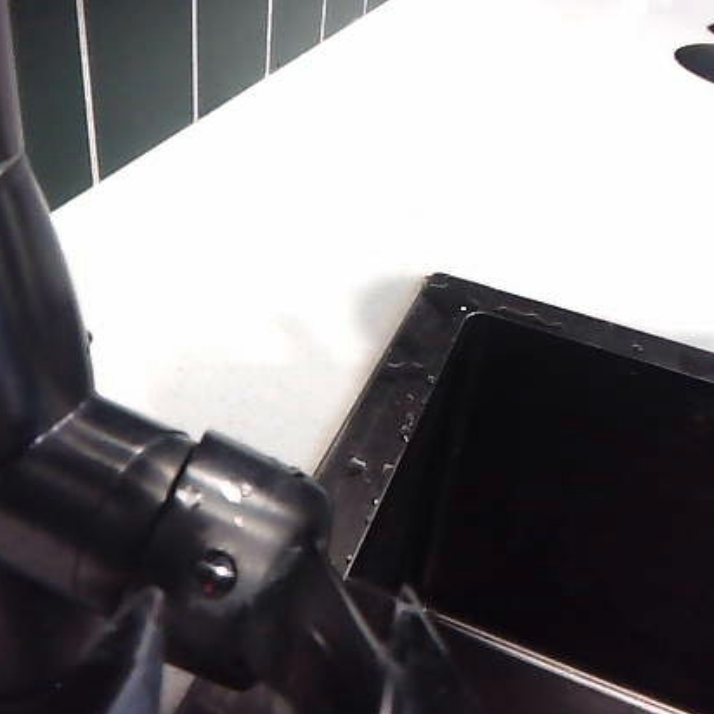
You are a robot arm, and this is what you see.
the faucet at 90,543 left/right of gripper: left
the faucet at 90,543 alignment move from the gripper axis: left by 4.0cm, down by 3.0cm
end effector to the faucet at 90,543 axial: 4.1cm
